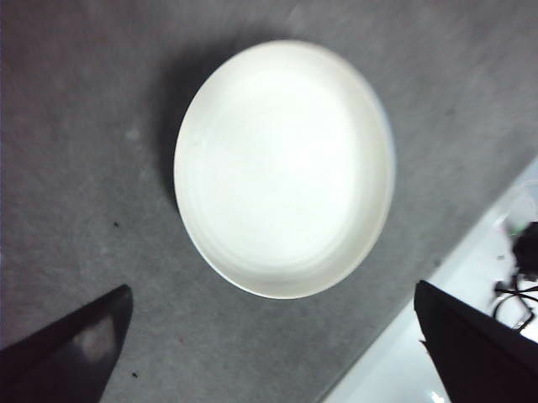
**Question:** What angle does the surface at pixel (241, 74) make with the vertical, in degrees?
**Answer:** 55 deg

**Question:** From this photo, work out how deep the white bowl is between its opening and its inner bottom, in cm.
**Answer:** 2.1 cm

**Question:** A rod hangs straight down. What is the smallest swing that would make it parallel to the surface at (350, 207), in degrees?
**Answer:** 70 deg

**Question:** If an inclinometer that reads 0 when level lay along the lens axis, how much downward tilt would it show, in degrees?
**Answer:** 68 deg

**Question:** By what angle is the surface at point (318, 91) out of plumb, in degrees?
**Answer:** 72 deg

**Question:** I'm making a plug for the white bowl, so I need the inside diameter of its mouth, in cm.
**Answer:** 19.6 cm

